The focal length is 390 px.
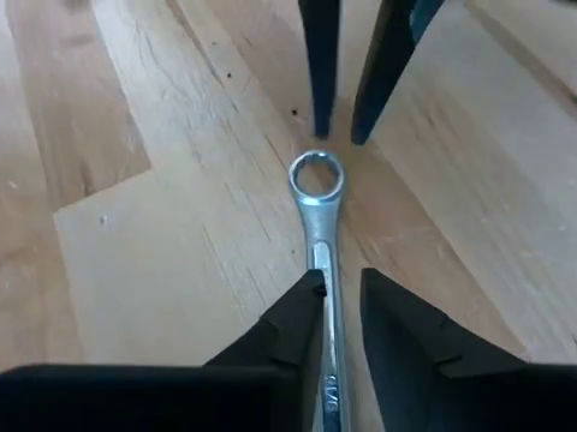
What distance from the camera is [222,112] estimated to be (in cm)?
17.6

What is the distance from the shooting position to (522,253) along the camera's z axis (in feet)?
0.435

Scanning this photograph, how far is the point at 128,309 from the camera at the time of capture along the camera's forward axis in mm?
142

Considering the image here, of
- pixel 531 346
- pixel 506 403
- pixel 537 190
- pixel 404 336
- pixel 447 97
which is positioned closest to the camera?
pixel 506 403

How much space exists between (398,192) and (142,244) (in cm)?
10.0

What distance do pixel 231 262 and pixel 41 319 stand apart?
7.1cm

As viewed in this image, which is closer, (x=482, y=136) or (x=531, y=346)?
(x=531, y=346)

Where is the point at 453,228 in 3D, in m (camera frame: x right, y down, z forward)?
(0.061, 0.005, 0.140)

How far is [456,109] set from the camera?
0.532ft

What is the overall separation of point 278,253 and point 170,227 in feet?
0.146

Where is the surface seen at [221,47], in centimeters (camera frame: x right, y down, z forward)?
(-3.3, -8.3, 19.4)

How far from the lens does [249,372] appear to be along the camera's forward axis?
35mm

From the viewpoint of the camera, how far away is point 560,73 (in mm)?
164

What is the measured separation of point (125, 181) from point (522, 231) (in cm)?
15.7

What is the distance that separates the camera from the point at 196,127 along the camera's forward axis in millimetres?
174

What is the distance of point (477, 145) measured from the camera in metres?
0.153

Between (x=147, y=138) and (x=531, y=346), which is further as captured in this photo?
(x=147, y=138)

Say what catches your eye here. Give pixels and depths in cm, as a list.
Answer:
- silver wrench (322,245): 13.9 cm
